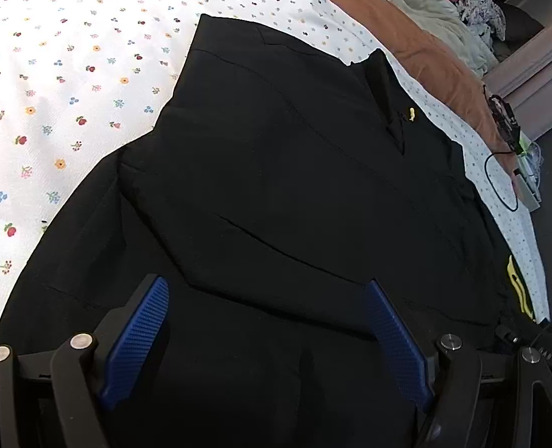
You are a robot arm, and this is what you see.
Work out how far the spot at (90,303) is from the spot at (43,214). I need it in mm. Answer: That's roughly 54mm.
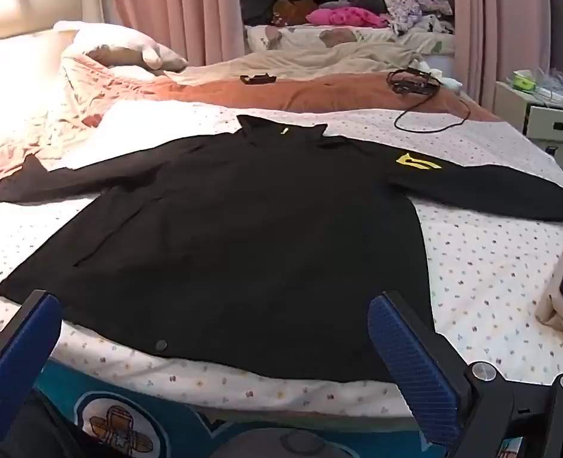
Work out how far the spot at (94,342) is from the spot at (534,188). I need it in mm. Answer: That's roughly 740mm.
